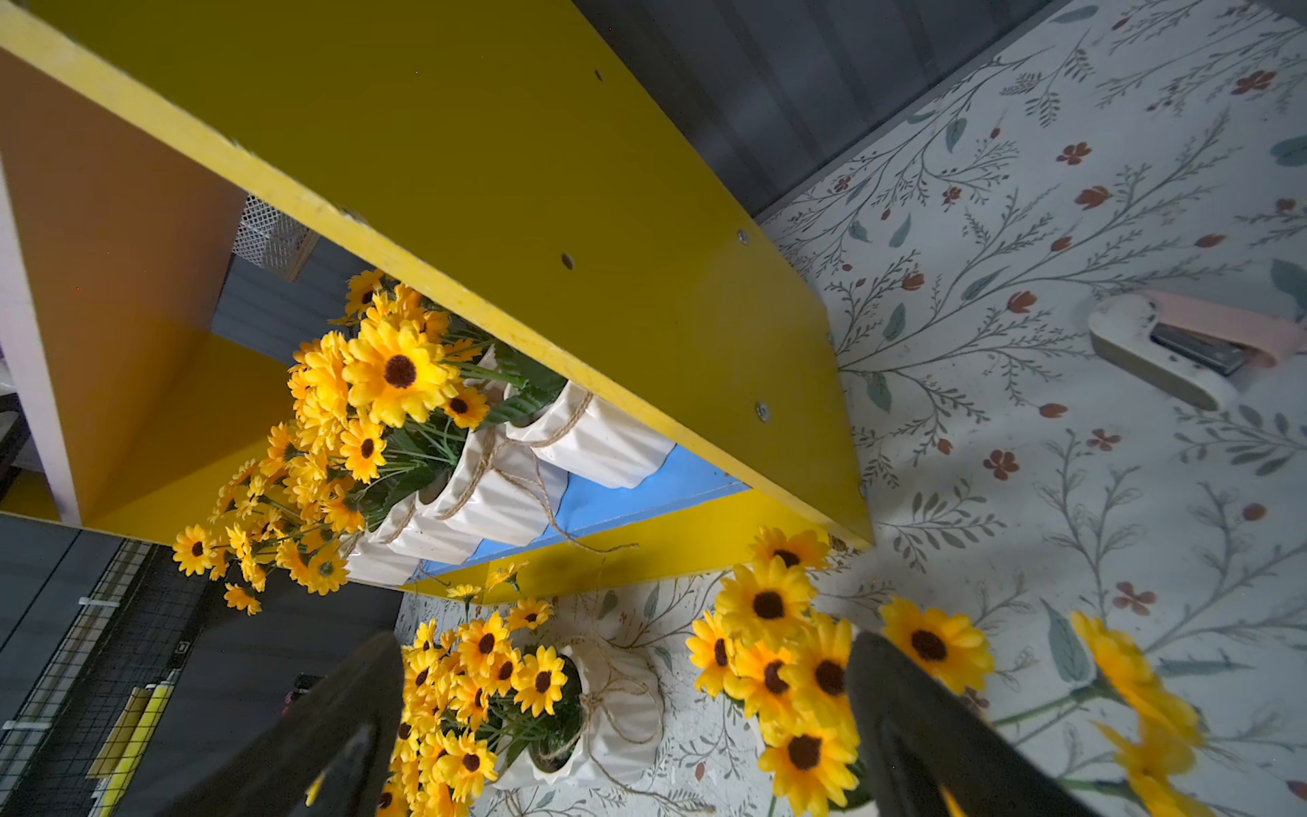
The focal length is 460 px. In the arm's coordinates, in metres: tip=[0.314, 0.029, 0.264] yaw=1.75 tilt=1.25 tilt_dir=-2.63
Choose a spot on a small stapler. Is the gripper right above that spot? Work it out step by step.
Small stapler: at (1154, 330)
Spot straight below the gripper: (972, 733)
Gap right in the picture: about 0.148 m
Gap up in the picture: about 0.150 m
Picture right, in the arm's axes = (cos(yaw), sin(yaw)) = (cos(1.75), sin(1.75)) = (-0.178, 0.984)
Picture up, in the arm's axes = (-sin(yaw), cos(yaw)) = (-0.984, -0.178)
Move = gap right * picture right + gap up * picture up = 0.148 * (-0.178, 0.984) + 0.150 * (-0.984, -0.178) = (-0.174, 0.119) m
Goal = tip + move = (0.314, 0.029) + (-0.174, 0.119) = (0.140, 0.148) m
Distance to move = sqrt((-0.174)^2 + 0.119^2) = 0.211 m
Lined up (within 0.02 m)? 0.211 >= 0.02, so no
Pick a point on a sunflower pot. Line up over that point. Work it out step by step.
Sunflower pot: at (615, 750)
Spot straight below the gripper: (972, 733)
Gap right in the picture: about -0.217 m
Gap up in the picture: about -0.005 m
Picture right, in the arm's axes = (cos(yaw), sin(yaw)) = (cos(1.75), sin(1.75)) = (-0.178, 0.984)
Picture up, in the arm's axes = (-sin(yaw), cos(yaw)) = (-0.984, -0.178)
Move = gap right * picture right + gap up * picture up = -0.217 * (-0.178, 0.984) + (-0.005) * (-0.984, -0.178) = (0.044, -0.213) m
Goal = tip + move = (0.314, 0.029) + (0.044, -0.213) = (0.358, -0.184) m
Distance to move = sqrt(0.044^2 + (-0.213)^2) = 0.217 m
Lined up to begin with (within 0.02 m)? 0.217 >= 0.02, so no
